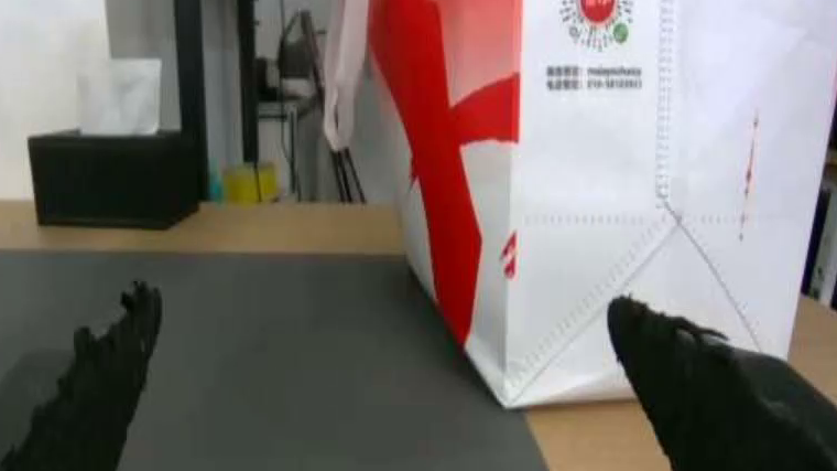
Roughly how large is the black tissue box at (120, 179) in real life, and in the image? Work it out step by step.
True span ~ 23.7 cm
Edges: (32, 178), (203, 180)
Span in the image = sqrt((203 - 32)**2 + (180 - 178)**2) = 171 px
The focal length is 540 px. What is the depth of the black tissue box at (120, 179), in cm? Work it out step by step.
Depth = focal length * true span / span in the image = 540 * 23.7 / 171 = 74.8 cm
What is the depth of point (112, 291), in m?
0.536
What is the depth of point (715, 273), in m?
0.336
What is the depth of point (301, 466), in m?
0.310
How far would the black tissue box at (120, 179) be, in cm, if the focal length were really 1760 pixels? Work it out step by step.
Depth = focal length * true span / span in the image = 1760 * 23.7 / 171 = 243.9 cm
